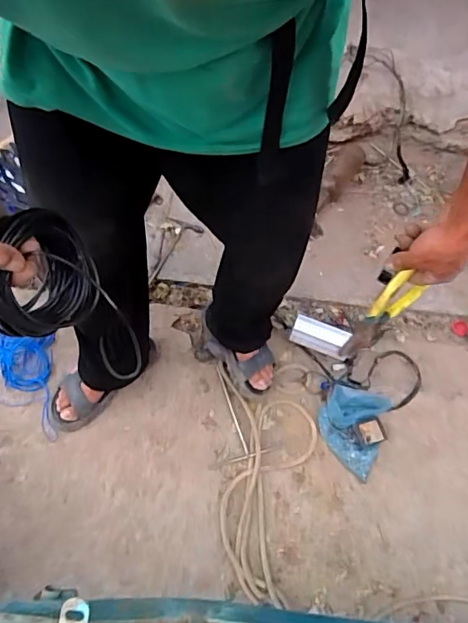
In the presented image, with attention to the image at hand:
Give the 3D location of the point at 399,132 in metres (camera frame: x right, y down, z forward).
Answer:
(0.517, -0.559, 1.511)

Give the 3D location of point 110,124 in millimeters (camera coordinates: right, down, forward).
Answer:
(-144, -218, 565)

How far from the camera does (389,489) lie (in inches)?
42.72

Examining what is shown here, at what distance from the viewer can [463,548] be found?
103.3 centimetres

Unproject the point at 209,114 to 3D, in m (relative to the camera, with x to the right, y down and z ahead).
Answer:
(-0.026, -0.203, 0.497)

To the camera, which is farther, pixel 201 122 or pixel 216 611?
pixel 216 611

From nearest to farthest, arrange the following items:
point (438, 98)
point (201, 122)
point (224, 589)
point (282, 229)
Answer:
point (201, 122) → point (282, 229) → point (224, 589) → point (438, 98)

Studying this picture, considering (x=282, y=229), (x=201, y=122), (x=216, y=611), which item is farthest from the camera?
(x=282, y=229)

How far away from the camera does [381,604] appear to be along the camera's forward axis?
974mm

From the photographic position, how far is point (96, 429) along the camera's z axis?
1.102 meters

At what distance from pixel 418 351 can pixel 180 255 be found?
69.5cm

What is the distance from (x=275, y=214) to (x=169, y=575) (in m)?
0.749

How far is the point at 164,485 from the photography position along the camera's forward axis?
1.052m

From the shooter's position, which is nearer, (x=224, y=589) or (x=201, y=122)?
(x=201, y=122)

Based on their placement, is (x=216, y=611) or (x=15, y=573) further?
(x=15, y=573)

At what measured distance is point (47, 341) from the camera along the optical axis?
1180 mm

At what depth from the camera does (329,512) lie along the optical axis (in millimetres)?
1053

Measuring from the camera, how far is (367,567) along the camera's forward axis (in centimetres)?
100.7

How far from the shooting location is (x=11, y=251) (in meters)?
0.421

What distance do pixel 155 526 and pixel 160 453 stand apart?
14.9cm

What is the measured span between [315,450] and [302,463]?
4.3 centimetres

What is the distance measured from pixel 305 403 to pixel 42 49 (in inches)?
35.49

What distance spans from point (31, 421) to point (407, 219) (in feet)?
3.887
